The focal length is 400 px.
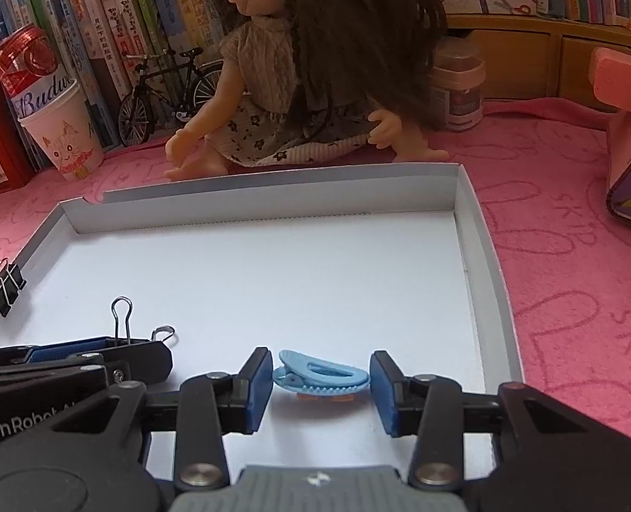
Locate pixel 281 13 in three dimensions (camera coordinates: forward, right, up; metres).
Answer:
(0.250, -0.025, 0.173)

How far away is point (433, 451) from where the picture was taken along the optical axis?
6.3 centimetres

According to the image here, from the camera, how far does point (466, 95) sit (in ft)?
0.972

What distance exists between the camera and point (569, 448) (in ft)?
0.179

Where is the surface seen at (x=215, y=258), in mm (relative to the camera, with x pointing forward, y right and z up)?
(246, -62, -2)

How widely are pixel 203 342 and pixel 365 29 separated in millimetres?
211

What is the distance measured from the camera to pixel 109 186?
0.363 meters

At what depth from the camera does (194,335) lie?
206mm

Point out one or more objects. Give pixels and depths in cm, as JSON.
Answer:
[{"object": "small light-blue plastic clip", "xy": [319, 377], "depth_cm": 15.9}]

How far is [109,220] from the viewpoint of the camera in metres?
0.285

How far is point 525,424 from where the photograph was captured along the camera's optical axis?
0.067 metres

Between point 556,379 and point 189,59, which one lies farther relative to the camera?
point 189,59

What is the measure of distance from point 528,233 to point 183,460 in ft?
0.742

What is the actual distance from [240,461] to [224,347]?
0.062 metres

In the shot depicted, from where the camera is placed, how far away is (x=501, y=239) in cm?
22.1

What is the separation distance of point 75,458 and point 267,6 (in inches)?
11.25

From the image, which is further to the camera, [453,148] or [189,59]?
[189,59]

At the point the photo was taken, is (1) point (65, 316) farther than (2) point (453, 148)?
No
